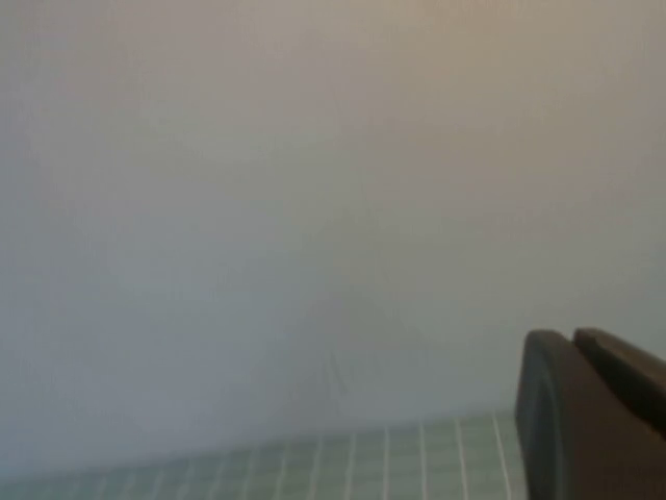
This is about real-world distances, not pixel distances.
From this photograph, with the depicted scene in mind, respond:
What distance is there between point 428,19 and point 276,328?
1.226ft

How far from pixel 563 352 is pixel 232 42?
572 millimetres

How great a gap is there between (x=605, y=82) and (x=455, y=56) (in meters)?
0.14

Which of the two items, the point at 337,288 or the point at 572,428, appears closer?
the point at 572,428

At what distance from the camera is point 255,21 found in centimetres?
60.2

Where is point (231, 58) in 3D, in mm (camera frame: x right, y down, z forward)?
(-97, -199, 618)

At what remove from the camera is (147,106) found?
2.121ft

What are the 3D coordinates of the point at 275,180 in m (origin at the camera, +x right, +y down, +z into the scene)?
(-0.059, -0.087, 0.664)

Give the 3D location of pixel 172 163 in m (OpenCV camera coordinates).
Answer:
(-0.167, -0.106, 0.668)

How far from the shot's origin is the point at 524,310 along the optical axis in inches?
27.53

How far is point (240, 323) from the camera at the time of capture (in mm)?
744

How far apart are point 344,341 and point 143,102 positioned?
1.122 ft

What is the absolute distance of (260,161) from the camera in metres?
0.66

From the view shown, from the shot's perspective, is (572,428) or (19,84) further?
(19,84)

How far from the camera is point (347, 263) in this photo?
696 millimetres

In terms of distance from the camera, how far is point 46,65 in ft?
2.10

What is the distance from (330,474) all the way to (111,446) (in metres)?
0.30

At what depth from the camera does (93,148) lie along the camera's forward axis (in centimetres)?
67.1

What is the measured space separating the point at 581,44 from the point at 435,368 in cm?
37.8

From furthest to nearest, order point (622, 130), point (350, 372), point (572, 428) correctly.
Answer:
point (350, 372), point (622, 130), point (572, 428)

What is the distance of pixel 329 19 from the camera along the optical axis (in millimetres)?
594

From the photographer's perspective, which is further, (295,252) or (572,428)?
(295,252)

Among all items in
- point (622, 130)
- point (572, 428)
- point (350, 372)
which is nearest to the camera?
point (572, 428)
